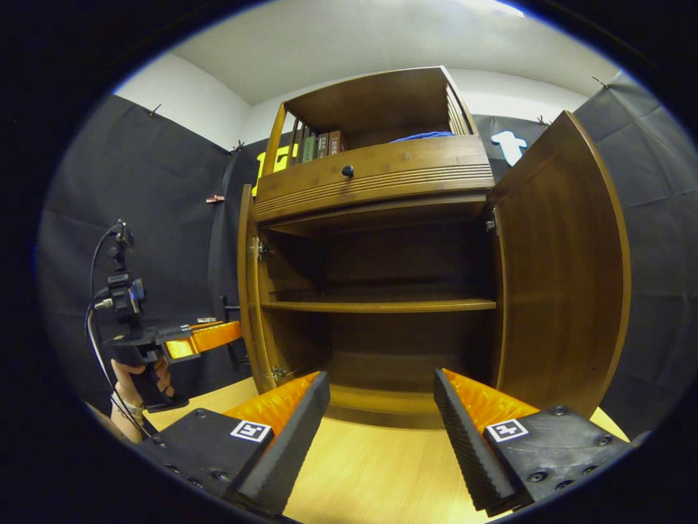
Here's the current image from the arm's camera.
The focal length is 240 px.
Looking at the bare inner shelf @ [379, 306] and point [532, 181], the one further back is the bare inner shelf @ [379, 306].
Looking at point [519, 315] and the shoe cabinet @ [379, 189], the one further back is the shoe cabinet @ [379, 189].
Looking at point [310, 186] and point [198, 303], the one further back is point [198, 303].
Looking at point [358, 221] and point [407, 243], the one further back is point [407, 243].
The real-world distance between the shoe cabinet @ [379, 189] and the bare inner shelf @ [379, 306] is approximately ten inches.
